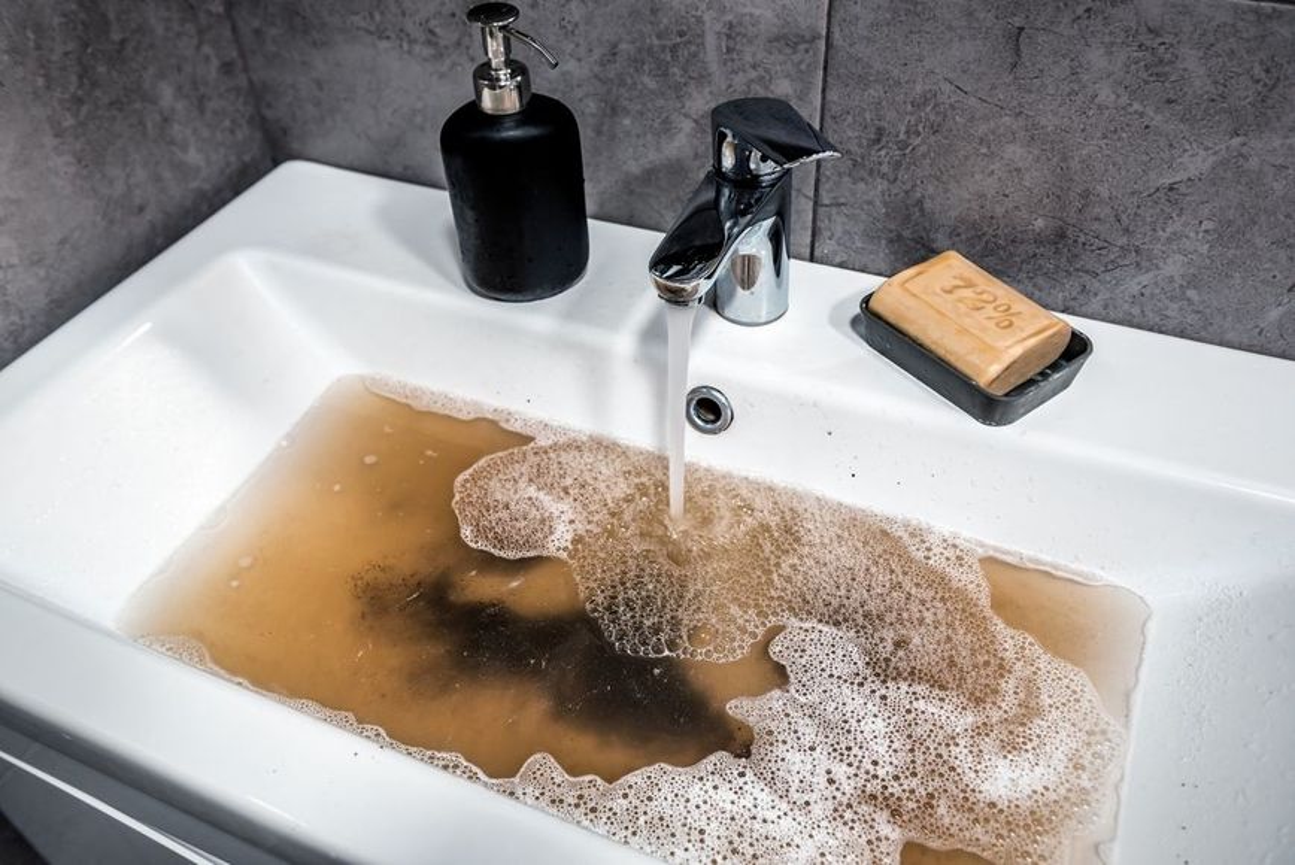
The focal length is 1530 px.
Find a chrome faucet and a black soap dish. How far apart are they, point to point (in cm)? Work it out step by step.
Chrome faucet: pixel (740, 215), depth: about 80.8 cm
Black soap dish: pixel (963, 384), depth: about 82.4 cm
Difference across the image: about 15.0 cm
Depth difference = 82.4 - 80.8 = 1.6 cm
Straight-line distance = sqrt(difference across the image^2 + depth difference^2) = sqrt(15.0^2 + 1.6^2) = 15.1 cm
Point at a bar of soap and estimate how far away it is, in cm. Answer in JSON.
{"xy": [971, 321], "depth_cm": 82.4}
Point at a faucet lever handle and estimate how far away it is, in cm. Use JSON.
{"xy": [763, 139], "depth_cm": 76.7}
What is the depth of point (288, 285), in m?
0.980
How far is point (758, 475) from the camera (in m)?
0.908
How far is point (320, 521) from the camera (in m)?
0.897
